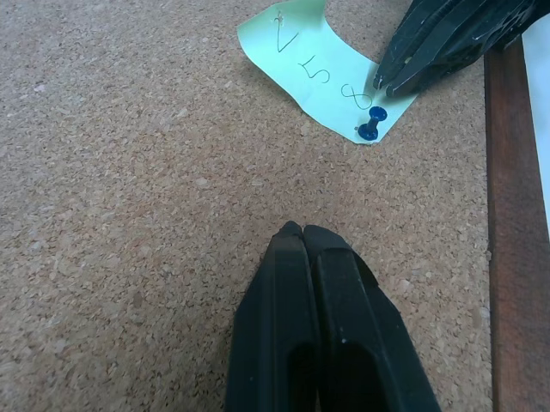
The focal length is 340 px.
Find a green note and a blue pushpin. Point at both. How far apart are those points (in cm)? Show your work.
Green note: pixel (289, 40), depth ≈ 14.8 cm
Blue pushpin: pixel (367, 130), depth ≈ 13.2 cm
Difference in the image plane ≈ 5.2 cm
Depth difference = 14.8 - 13.2 = 1.6 cm
Distance = √(difference in the image plane² + depth difference²) = √(5.2² + 1.6²) = 5.4 cm
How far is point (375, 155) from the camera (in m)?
0.128
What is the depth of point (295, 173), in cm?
12.1
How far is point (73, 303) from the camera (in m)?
0.092
